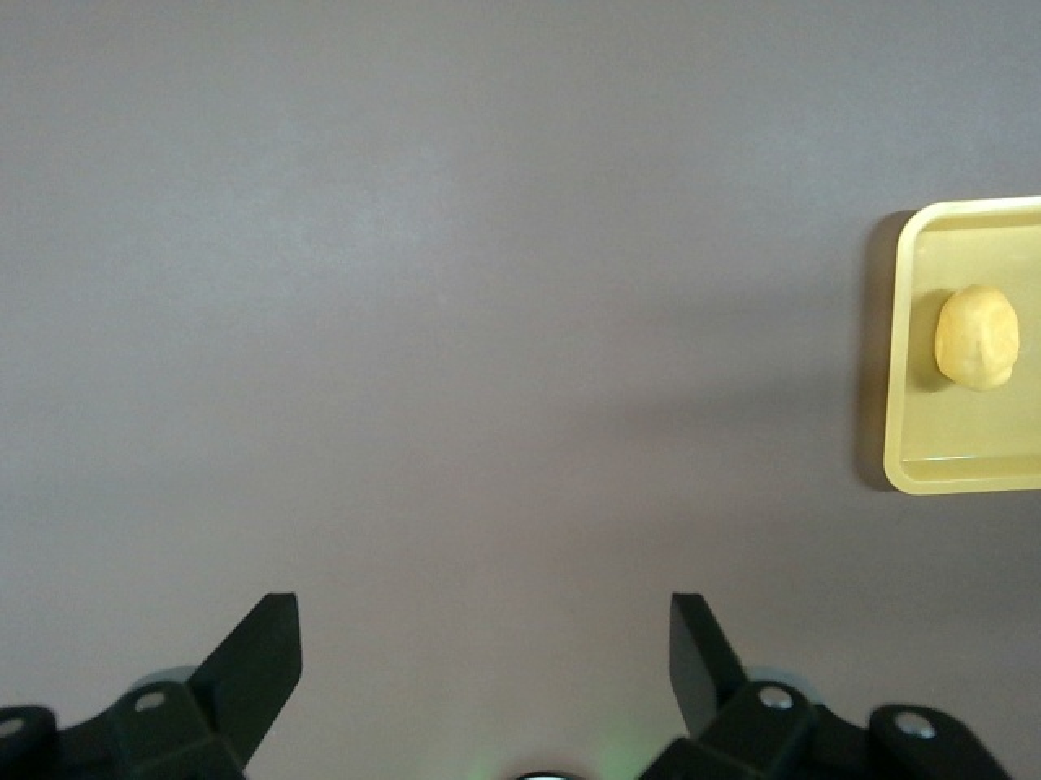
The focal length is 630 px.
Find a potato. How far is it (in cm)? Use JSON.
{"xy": [976, 338], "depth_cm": 53.5}
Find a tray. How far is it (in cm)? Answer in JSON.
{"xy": [952, 473], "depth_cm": 59.0}
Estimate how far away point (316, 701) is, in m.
0.671
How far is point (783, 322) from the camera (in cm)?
57.4
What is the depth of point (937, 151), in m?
0.538
